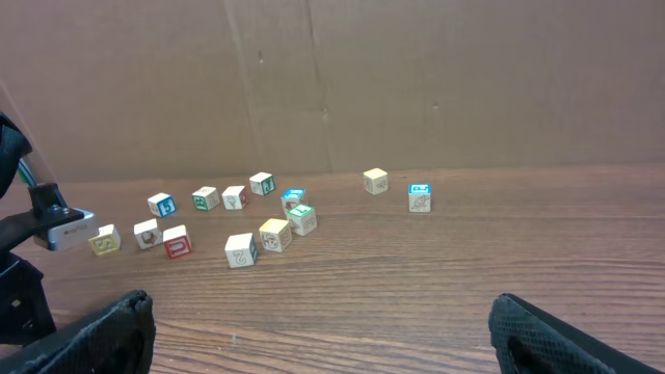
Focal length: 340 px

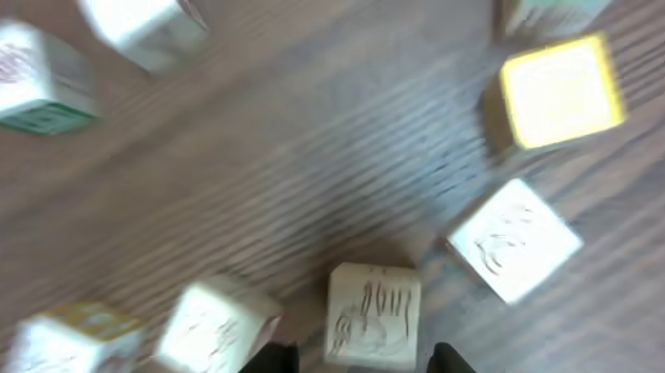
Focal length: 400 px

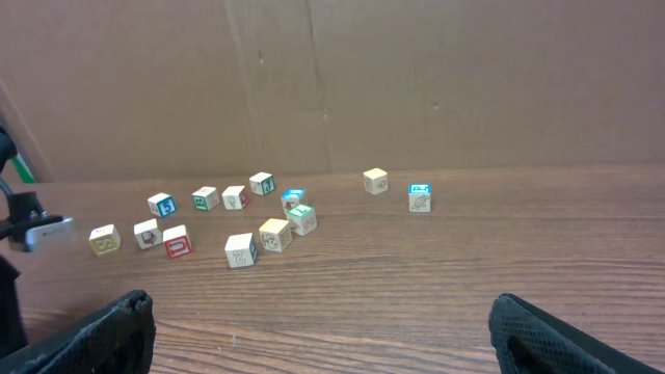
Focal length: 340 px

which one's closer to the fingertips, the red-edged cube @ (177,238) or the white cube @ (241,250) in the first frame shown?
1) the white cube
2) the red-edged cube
1) the white cube
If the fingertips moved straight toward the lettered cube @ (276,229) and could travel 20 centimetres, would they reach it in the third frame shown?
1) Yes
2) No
2) No
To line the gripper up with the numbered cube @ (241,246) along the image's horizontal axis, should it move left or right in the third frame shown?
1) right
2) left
2) left
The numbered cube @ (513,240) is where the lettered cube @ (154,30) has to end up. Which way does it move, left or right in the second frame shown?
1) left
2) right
2) right
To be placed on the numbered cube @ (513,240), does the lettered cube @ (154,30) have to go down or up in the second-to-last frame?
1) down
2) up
1) down
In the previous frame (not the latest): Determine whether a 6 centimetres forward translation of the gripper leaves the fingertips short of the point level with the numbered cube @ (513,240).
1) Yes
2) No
2) No
